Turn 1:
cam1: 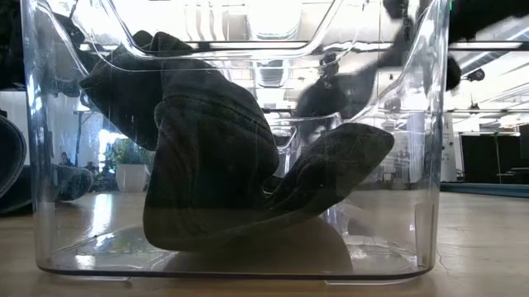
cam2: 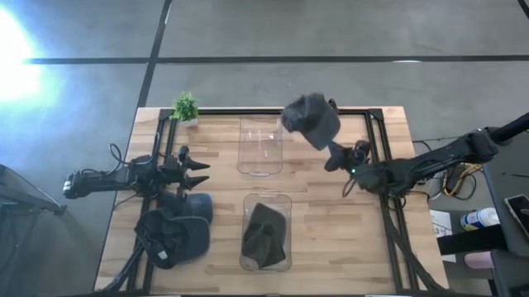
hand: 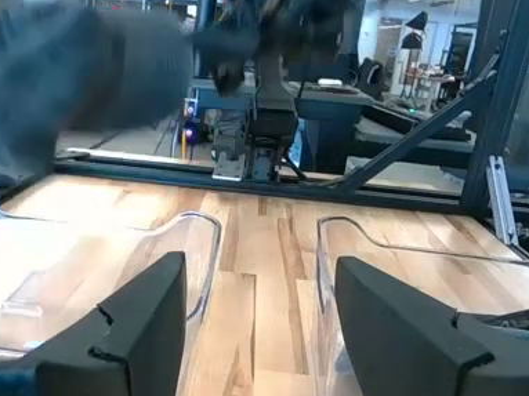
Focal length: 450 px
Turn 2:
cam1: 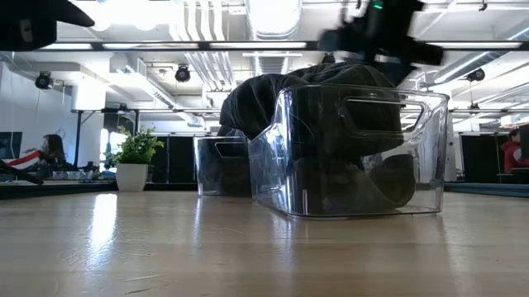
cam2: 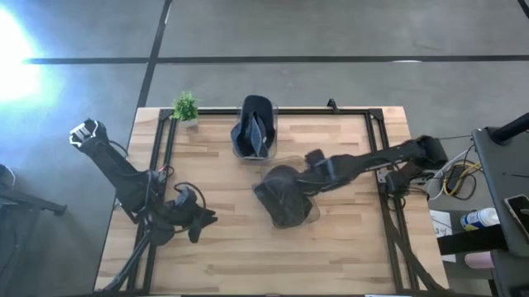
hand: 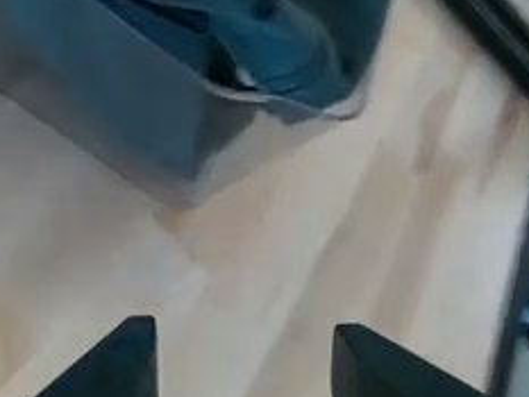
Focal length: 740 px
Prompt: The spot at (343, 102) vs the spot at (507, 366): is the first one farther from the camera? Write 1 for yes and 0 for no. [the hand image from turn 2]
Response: 0

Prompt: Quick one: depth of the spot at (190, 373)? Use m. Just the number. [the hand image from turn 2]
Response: 0.356

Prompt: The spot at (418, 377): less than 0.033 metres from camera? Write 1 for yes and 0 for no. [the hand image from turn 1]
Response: 0

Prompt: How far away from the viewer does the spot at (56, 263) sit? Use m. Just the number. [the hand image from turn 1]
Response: 0.451

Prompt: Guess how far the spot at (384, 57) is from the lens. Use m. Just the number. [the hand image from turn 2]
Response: 0.596

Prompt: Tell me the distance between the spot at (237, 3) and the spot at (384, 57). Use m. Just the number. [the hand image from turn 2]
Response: 0.350

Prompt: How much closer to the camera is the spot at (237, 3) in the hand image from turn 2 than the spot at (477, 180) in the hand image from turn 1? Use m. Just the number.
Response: 0.469

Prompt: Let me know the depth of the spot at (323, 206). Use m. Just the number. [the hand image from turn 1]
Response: 0.710

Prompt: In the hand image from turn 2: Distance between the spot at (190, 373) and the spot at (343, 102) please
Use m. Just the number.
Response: 0.149

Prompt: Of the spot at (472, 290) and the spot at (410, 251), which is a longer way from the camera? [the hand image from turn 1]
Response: spot at (410, 251)

